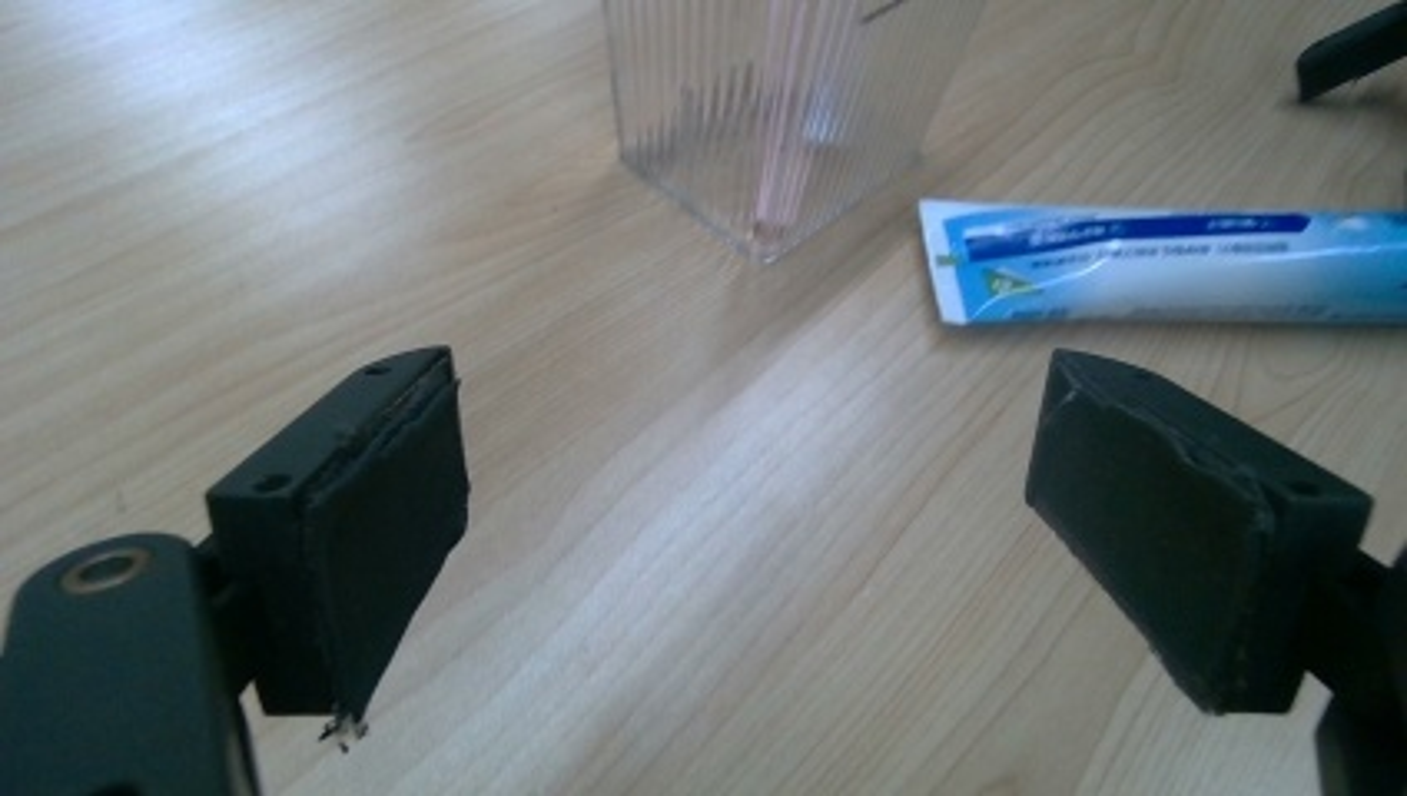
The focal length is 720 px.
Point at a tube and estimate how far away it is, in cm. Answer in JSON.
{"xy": [1169, 263], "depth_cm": 23.2}
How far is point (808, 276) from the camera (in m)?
0.25
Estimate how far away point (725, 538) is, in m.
0.20
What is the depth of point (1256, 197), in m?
0.29
